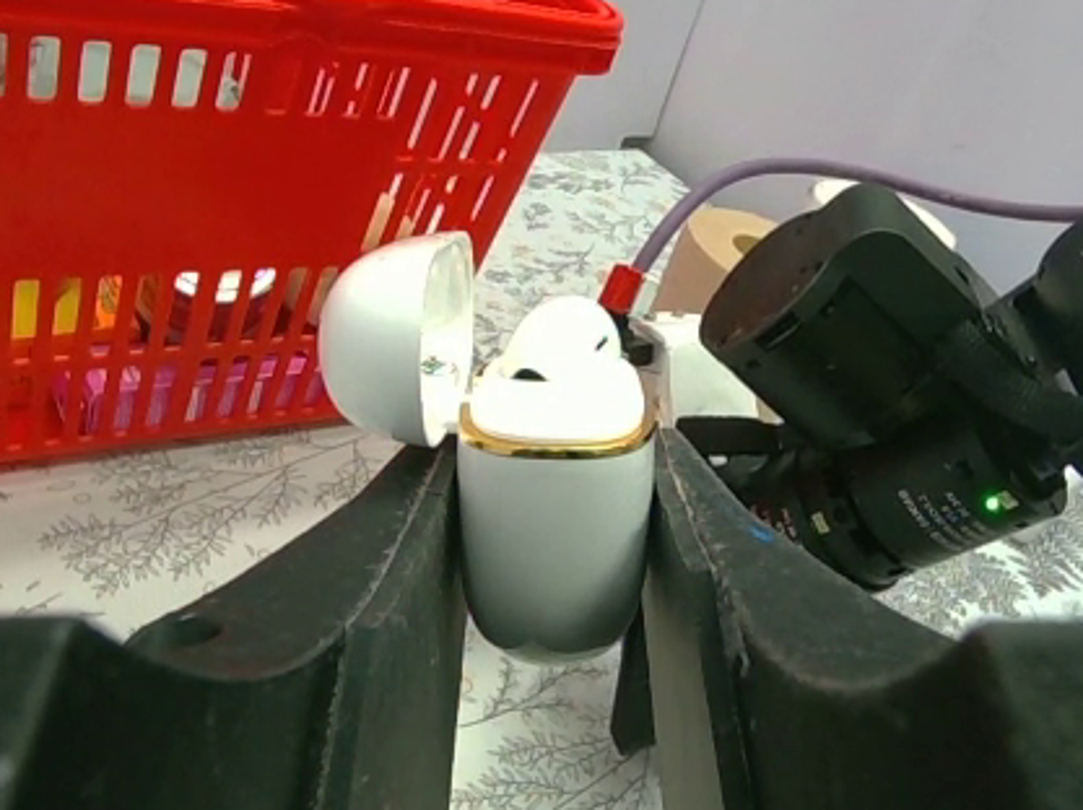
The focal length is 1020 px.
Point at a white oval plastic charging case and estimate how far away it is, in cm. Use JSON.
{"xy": [554, 458], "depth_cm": 10.8}
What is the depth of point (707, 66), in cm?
99.5
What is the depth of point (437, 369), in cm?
12.4
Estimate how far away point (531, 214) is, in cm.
81.6
